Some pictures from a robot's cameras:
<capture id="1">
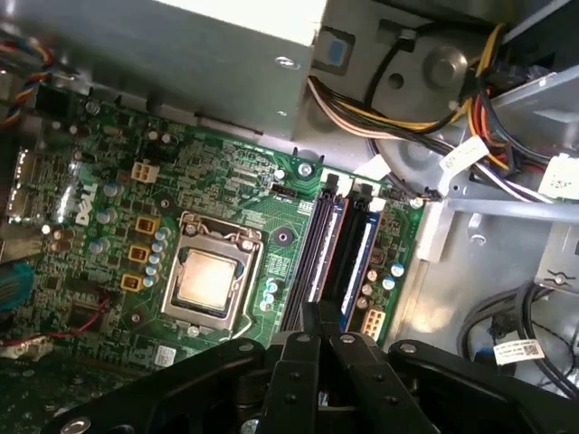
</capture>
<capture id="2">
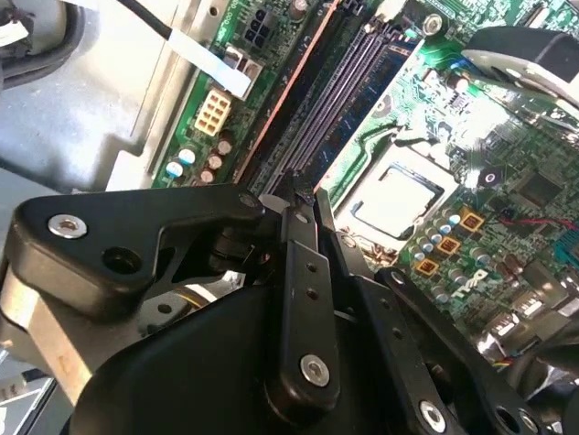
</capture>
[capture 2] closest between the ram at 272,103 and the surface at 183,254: the surface at 183,254
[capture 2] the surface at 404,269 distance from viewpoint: 225 mm
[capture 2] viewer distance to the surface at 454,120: 177 mm
